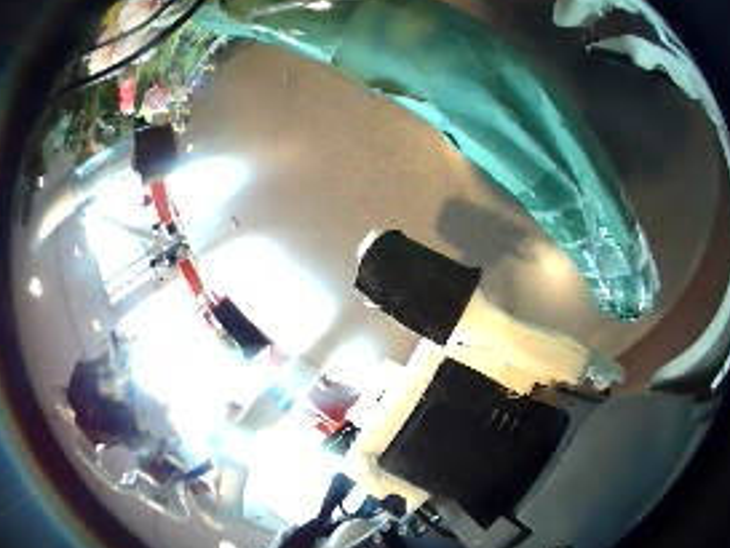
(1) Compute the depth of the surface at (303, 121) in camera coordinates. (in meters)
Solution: 0.102
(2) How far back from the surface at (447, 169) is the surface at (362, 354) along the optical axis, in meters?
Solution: 0.138
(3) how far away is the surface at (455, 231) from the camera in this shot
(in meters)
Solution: 0.090
